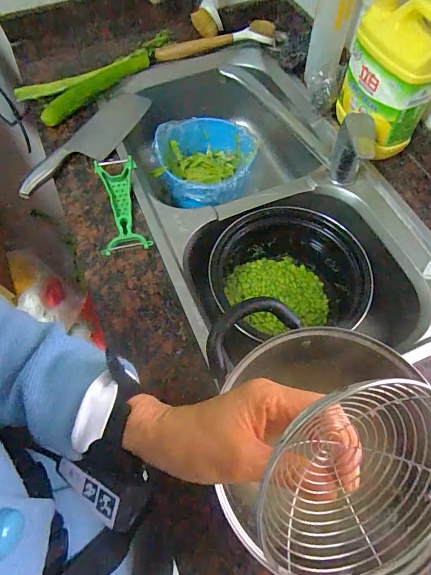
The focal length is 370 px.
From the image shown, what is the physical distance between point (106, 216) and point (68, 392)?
0.409 metres

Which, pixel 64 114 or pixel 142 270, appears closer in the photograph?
pixel 142 270

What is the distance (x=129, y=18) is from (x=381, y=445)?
105.8cm

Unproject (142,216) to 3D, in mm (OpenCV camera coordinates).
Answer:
(-119, -116, 611)

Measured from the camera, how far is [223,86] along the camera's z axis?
802 millimetres

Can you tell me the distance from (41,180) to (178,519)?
554 mm

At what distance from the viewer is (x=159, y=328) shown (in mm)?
517

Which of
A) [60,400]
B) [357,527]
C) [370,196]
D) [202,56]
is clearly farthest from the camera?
[202,56]

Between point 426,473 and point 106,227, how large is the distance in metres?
0.529

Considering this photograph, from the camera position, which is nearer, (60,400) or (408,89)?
(60,400)

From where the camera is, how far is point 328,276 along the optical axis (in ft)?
2.148

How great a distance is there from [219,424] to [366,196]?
53.6 cm

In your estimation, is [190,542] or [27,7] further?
[27,7]

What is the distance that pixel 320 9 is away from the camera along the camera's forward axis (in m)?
0.683

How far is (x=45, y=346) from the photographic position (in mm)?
270

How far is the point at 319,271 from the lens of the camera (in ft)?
2.156

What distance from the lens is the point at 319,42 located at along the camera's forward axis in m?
0.727

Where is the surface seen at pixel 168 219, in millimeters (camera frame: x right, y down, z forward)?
(-77, -112, 608)

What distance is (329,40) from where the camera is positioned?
0.711m

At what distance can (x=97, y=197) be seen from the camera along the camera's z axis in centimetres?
61.4

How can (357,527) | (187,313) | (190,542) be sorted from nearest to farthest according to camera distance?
1. (357,527)
2. (190,542)
3. (187,313)

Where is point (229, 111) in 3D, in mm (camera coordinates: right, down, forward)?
(32, -407, 859)

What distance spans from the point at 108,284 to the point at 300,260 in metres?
0.334
